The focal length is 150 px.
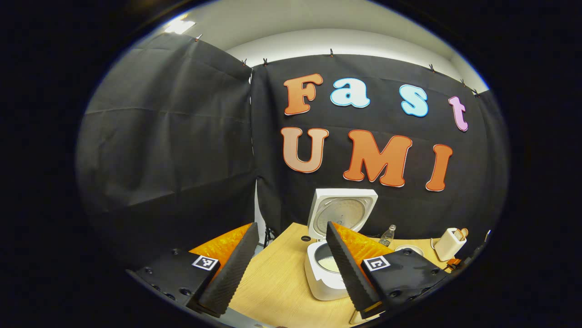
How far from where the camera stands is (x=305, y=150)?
88.7cm

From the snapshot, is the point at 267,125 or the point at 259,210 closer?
the point at 267,125

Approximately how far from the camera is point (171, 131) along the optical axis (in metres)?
0.47

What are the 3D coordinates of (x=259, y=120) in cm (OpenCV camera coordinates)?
(-23.6, -38.1, 101.4)

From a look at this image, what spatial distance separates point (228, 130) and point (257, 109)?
0.33m

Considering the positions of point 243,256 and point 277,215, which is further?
point 277,215

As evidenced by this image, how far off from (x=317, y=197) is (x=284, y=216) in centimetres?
79.6

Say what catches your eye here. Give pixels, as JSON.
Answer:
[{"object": "wooden table", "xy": [277, 287]}, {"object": "white rice cooker", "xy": [323, 278]}]

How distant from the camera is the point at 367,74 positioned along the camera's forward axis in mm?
638

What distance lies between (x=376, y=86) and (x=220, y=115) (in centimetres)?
95.5

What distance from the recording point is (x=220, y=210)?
0.76 m

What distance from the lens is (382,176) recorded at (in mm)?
683

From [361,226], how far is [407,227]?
484 millimetres

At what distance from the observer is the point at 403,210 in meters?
0.63

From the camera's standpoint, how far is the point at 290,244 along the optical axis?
0.68 metres

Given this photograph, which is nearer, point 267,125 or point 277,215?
point 267,125

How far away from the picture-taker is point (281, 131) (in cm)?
96.2

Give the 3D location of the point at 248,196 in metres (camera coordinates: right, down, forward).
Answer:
(-0.311, 0.251, 1.007)
